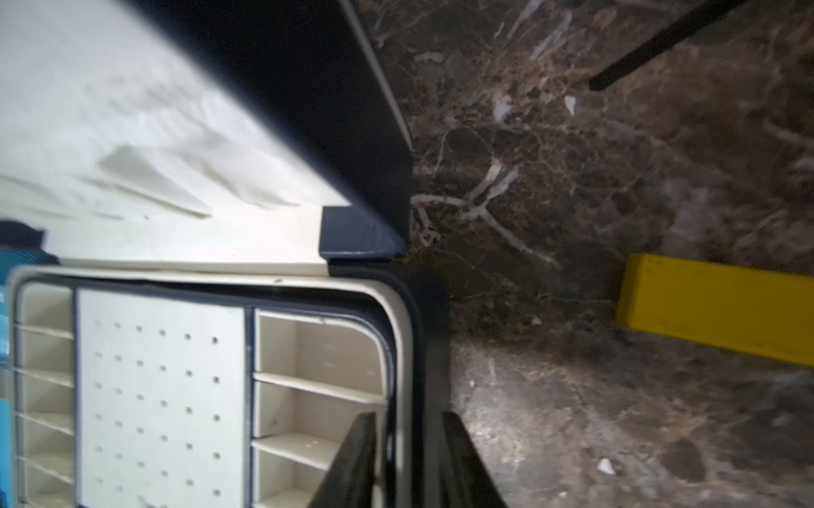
In the gripper's forward direction, the gap from the tips to the yellow block measures three centimetres.
Depth aside, aligning with the yellow block needs a move of twelve centimetres to the right and three centimetres up.
